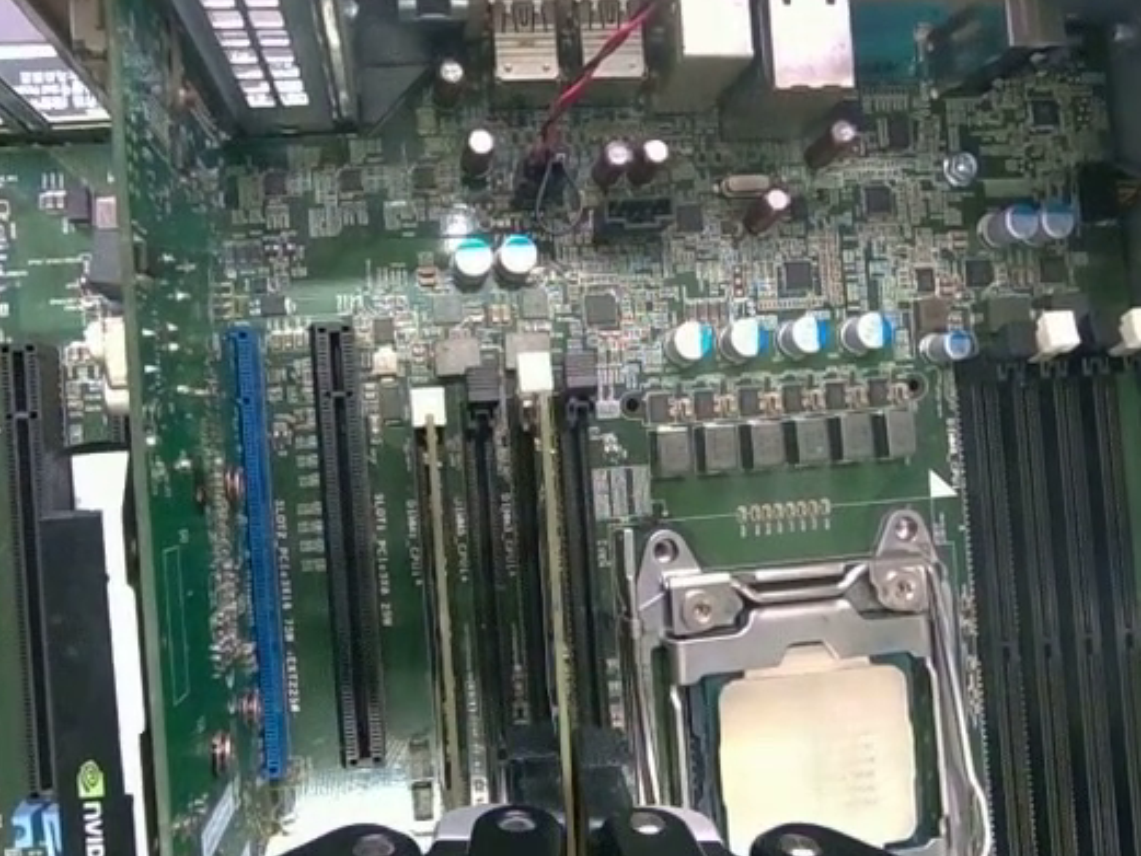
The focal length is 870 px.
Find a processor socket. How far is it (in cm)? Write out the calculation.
Position in the image: (817, 738)
Edges: (634, 719), (962, 696)
Apparent span = √((962 - 634)² + (719 - 696)²) = 329 px
True span ≈ 7.4 cm
Distance = focal length · true span / apparent span = 870 · 7.4 / 329 = 19.6 cm
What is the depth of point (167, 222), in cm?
12.9
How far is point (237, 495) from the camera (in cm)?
16.0
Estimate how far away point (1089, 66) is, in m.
0.206
